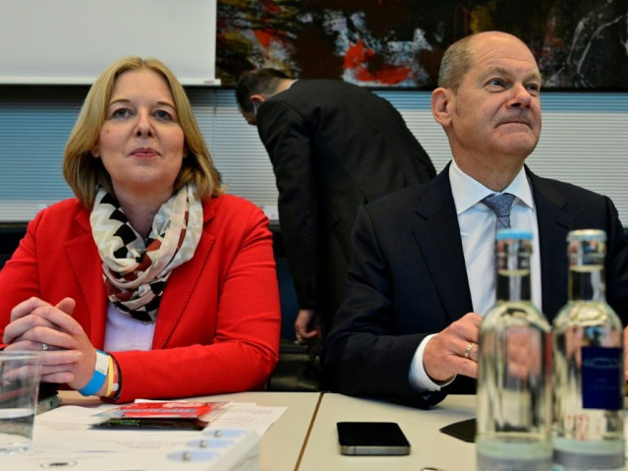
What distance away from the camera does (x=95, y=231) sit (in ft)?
5.62

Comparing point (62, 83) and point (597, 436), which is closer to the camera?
point (597, 436)

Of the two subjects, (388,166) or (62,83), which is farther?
(62,83)

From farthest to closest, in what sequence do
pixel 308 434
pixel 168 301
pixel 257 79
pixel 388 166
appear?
pixel 257 79 → pixel 388 166 → pixel 168 301 → pixel 308 434

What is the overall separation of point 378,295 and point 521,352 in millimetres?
988

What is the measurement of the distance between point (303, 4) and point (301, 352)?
5.37ft

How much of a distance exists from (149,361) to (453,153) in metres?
0.89

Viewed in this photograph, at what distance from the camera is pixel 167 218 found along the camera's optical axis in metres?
1.75

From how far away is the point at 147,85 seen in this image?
1.79 metres

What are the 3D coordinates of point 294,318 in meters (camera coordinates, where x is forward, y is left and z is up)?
(2.80, 0.07, -0.30)

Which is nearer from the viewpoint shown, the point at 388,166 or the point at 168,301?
the point at 168,301

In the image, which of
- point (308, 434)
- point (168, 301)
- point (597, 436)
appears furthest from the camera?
point (168, 301)

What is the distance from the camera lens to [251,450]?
0.79 metres

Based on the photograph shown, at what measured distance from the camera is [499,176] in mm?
1760

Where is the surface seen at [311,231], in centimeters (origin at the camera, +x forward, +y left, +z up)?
(250, 1, 1)

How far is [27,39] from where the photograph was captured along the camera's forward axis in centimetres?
348

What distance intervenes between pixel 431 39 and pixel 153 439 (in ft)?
9.23

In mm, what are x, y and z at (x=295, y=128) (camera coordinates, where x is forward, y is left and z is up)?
(2510, 61, 353)

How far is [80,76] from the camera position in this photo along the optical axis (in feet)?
11.4

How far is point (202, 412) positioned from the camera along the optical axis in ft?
3.68

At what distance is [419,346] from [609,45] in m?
2.58

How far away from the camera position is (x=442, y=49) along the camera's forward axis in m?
3.44

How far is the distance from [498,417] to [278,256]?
2.27 metres
